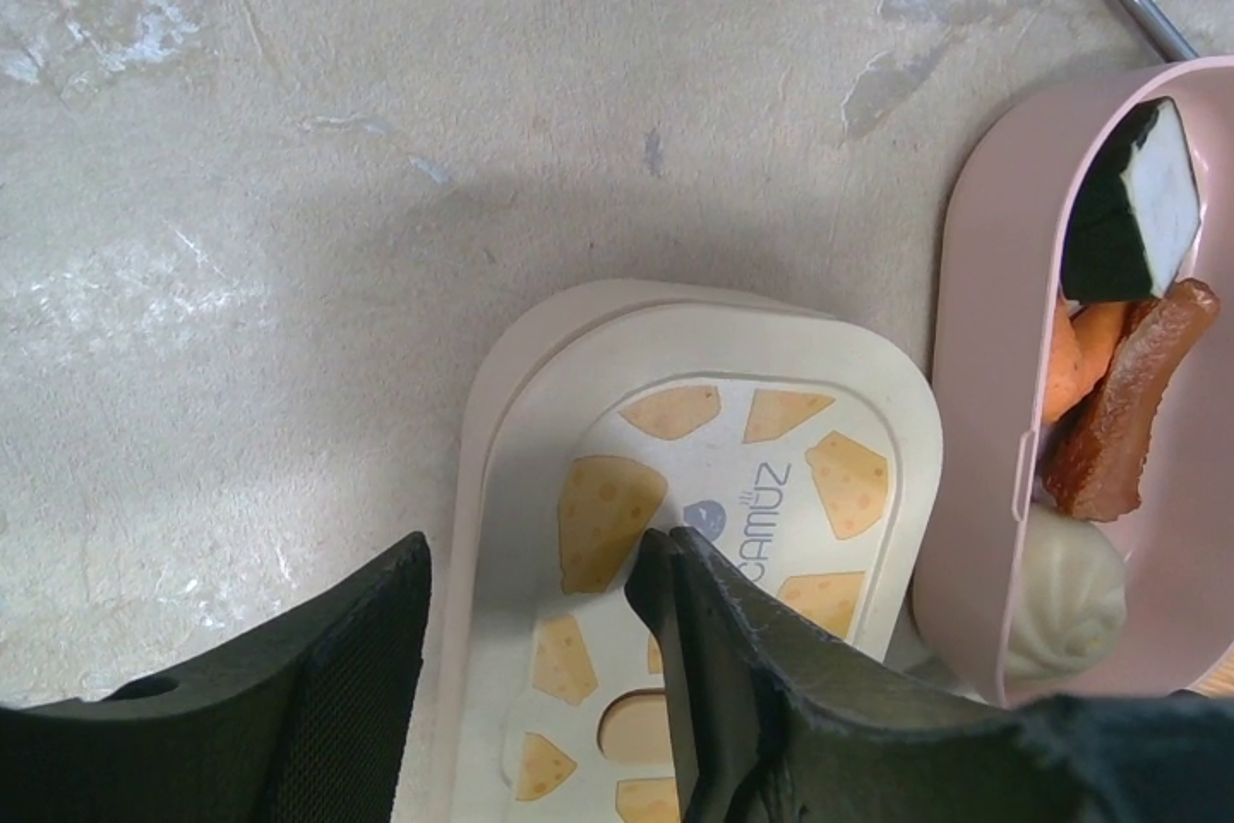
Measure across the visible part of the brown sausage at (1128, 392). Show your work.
Real span ~ 7.0 cm
Edges: (1077, 518), (1172, 285)
Span in pixels = sqrt((1172 - 1077)**2 + (518 - 285)**2) = 252 px
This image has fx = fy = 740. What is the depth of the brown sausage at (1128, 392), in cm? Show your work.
Distance = focal length * real span / span in pixels = 740 * 7.0 / 252 = 20.6 cm
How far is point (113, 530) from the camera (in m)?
0.17
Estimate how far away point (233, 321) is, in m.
0.16
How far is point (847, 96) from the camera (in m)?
0.18
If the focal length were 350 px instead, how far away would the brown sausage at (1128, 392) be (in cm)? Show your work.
Distance = focal length * real span / span in pixels = 350 * 7.0 / 252 = 9.7 cm
